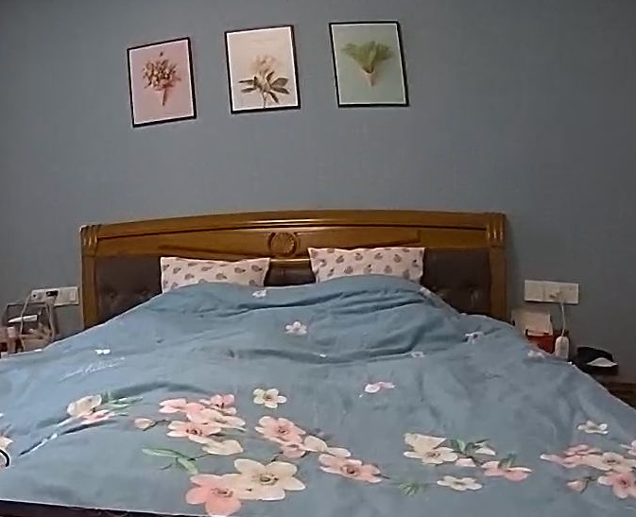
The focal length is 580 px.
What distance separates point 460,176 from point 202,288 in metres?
1.168

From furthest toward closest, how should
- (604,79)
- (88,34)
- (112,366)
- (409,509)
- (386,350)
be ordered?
(88,34)
(604,79)
(386,350)
(112,366)
(409,509)

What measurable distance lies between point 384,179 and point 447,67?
0.592 metres

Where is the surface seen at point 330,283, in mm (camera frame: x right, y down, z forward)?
(44, 88, 2114)

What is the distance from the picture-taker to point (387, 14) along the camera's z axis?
2.426m

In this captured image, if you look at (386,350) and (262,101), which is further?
(262,101)

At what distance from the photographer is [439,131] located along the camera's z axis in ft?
7.921

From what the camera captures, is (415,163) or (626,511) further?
(415,163)

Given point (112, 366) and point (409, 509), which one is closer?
point (409, 509)

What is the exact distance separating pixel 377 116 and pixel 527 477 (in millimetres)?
1932

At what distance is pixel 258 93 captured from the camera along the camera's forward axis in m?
2.472

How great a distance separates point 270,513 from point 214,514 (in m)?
0.059

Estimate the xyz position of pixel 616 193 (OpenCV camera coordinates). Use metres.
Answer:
(1.327, -0.375, 2.349)

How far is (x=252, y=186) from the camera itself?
97.66 inches

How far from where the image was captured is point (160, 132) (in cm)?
251.0

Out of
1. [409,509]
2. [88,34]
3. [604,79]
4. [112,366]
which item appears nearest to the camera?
[409,509]

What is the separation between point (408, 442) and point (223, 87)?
198.0cm

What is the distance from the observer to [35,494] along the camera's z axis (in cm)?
54.6

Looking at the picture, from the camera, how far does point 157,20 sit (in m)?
2.510

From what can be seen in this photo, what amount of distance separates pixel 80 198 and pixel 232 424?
2.038 meters

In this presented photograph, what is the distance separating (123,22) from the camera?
8.279 feet

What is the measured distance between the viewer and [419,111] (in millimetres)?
2418

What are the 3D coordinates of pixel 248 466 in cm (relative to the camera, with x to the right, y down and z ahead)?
(-8.2, 24.9, 66.2)
